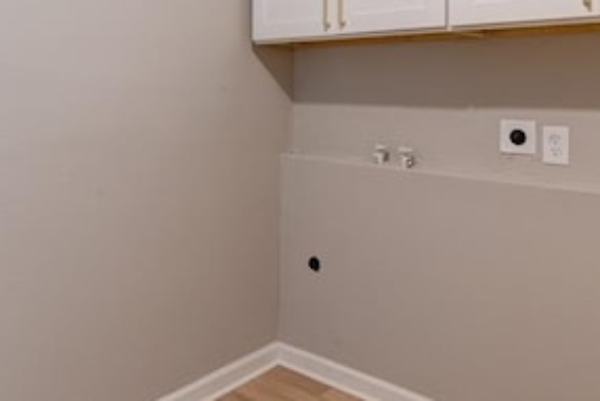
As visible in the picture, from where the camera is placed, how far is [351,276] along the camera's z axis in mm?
2710

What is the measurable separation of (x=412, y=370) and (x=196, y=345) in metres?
0.90

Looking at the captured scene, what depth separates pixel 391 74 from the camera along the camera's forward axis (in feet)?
8.39

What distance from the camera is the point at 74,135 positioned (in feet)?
6.39

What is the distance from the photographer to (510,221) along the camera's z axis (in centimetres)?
227

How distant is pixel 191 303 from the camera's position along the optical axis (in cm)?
251

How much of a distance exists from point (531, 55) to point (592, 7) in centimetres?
44

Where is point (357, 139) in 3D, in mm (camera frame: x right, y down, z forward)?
(252, -294, 2705)

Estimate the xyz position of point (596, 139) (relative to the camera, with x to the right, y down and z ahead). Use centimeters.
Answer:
(101, -23, 215)

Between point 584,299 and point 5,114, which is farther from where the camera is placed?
point 584,299

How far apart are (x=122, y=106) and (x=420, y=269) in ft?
4.49

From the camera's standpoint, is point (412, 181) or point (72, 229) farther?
point (412, 181)

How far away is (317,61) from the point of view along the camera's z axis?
279cm

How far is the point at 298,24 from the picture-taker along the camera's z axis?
239 centimetres

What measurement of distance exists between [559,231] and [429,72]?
0.78 meters

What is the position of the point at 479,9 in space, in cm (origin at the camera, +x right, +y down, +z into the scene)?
(60, -65, 197)

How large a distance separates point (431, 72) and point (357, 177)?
55 cm

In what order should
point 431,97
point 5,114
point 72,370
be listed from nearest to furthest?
point 5,114
point 72,370
point 431,97

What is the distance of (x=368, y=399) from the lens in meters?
2.70

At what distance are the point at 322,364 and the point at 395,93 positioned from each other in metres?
1.29

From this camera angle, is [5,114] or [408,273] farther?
[408,273]

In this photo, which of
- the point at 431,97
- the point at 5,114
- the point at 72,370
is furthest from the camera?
the point at 431,97

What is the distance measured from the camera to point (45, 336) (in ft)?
6.51
